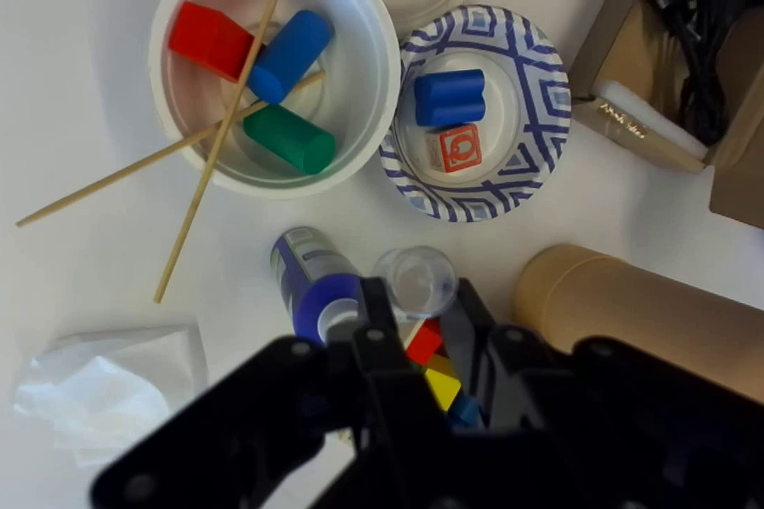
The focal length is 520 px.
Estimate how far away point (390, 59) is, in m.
0.338
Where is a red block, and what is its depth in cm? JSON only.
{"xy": [209, 39], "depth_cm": 31.3}
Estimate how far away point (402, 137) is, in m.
0.407
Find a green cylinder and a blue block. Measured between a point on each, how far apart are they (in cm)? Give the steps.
Green cylinder: at (288, 135), depth: about 33.7 cm
Blue block: at (288, 57), depth: about 33.5 cm
Offset in the image plane: about 5.0 cm
Depth offset = 33.7 - 33.5 = 0.2 cm
Distance = sqrt(offset in the image plane^2 + depth offset^2) = sqrt(5.0^2 + 0.2^2) = 5.0 cm
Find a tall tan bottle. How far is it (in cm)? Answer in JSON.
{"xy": [586, 295], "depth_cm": 38.6}
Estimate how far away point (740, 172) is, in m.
0.409
